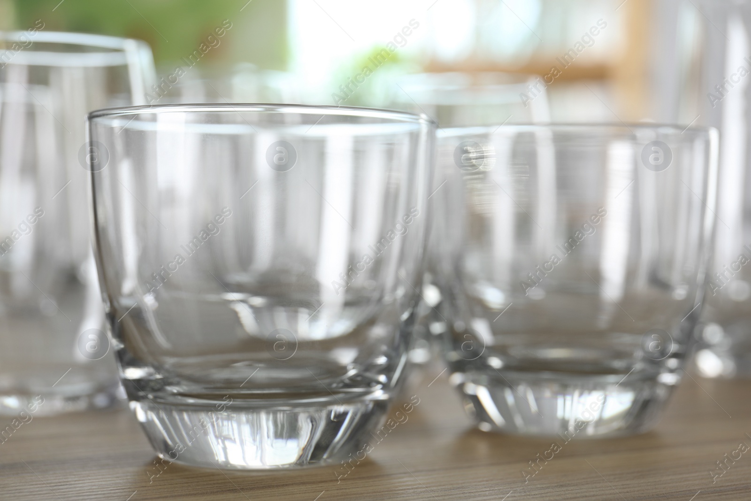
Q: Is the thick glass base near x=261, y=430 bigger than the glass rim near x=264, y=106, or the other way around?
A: the glass rim
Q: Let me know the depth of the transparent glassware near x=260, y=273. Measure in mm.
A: about 333 millimetres
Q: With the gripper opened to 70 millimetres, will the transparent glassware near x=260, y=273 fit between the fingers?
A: no
